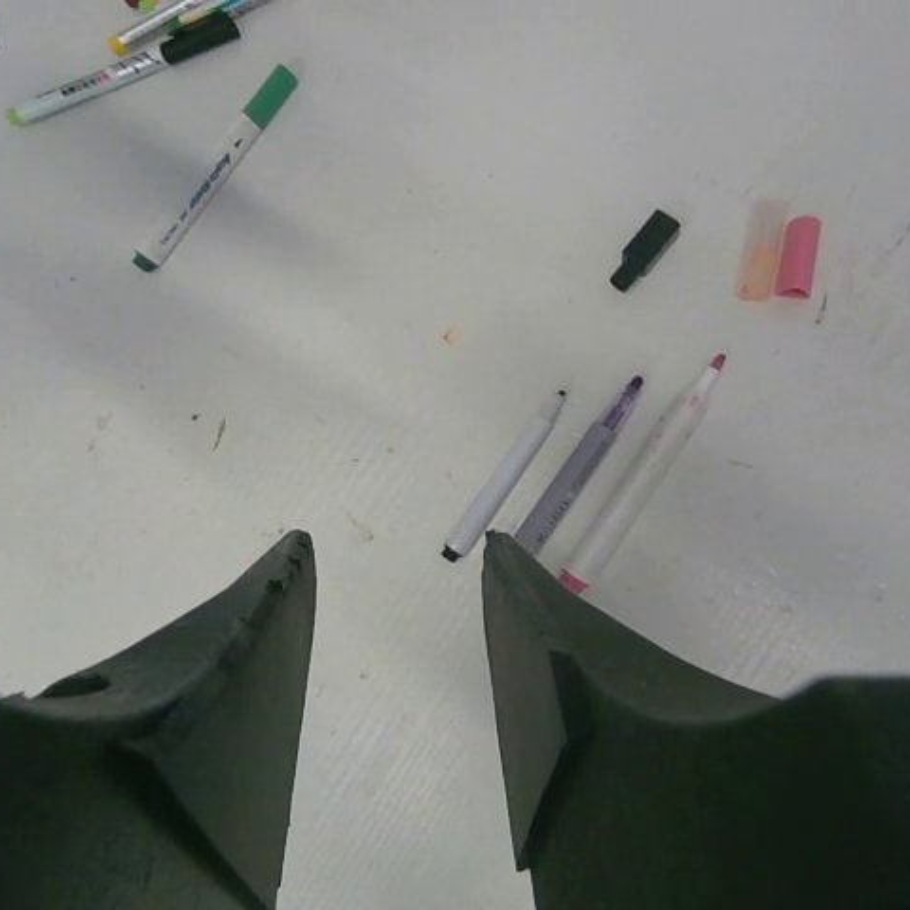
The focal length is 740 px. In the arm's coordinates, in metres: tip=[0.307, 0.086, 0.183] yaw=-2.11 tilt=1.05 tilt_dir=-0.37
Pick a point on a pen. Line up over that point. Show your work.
Pen: pixel (482, 510)
Where the gripper would land: (512, 559)
Error right in the image: about -0.012 m
Error up in the image: about 0.020 m
Image right, in the arm's axes = (cos(yaw), sin(yaw)) = (cos(-2.11), sin(-2.11)) = (-0.513, -0.858)
Image up, in the arm's axes = (-sin(yaw), cos(yaw)) = (0.858, -0.513)
Move = error right * image right + error up * image up = -0.012 * (-0.513, -0.858) + 0.020 * (0.858, -0.513) = (0.023, 0.000) m
New position = tip + move = (0.307, 0.086) + (0.023, 0.000) = (0.330, 0.086) m
Distance to move = sqrt(0.023^2 + 0.000^2) = 0.023 m
Already lined up (within 0.02 m)? 0.023 >= 0.02, so no
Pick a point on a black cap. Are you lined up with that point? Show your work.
Black cap: pixel (658, 232)
Where the gripper would land: (512, 559)
Error right in the image: about 0.064 m
Error up in the image: about 0.131 m
Image right, in the arm's axes = (cos(yaw), sin(yaw)) = (cos(-2.11), sin(-2.11)) = (-0.513, -0.858)
Image up, in the arm's axes = (-sin(yaw), cos(yaw)) = (0.858, -0.513)
Move = error right * image right + error up * image up = 0.064 * (-0.513, -0.858) + 0.131 * (0.858, -0.513) = (0.080, -0.122) m
New position = tip + move = (0.307, 0.086) + (0.080, -0.122) = (0.387, -0.036) m
Distance to move = sqrt(0.080^2 + (-0.122)^2) = 0.146 m
Lined up (within 0.02 m)? 0.146 >= 0.02, so no
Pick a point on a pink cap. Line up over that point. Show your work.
Pink cap: pixel (802, 237)
Where the gripper would land: (512, 559)
Error right in the image: about 0.117 m
Error up in the image: about 0.124 m
Image right, in the arm's axes = (cos(yaw), sin(yaw)) = (cos(-2.11), sin(-2.11)) = (-0.513, -0.858)
Image up, in the arm's axes = (-sin(yaw), cos(yaw)) = (0.858, -0.513)
Move = error right * image right + error up * image up = 0.117 * (-0.513, -0.858) + 0.124 * (0.858, -0.513) = (0.046, -0.164) m
New position = tip + move = (0.307, 0.086) + (0.046, -0.164) = (0.353, -0.078) m
Distance to move = sqrt(0.046^2 + (-0.164)^2) = 0.170 m
Already lined up (within 0.02 m)? 0.170 >= 0.02, so no
